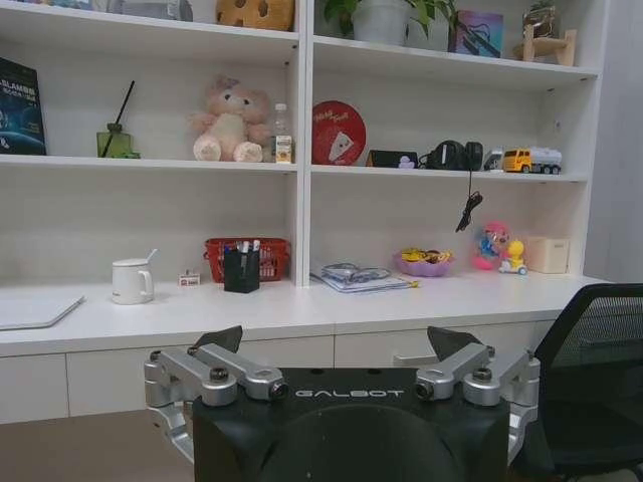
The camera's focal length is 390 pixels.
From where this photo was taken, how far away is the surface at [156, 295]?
About 991 millimetres from the camera.

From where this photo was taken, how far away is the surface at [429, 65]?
About 1212 millimetres from the camera.

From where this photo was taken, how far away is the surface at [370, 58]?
About 1168 millimetres from the camera.

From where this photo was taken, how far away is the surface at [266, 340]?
About 775 millimetres from the camera.

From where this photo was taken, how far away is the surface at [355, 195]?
About 1377 millimetres from the camera.

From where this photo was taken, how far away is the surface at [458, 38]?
About 1247 millimetres from the camera.

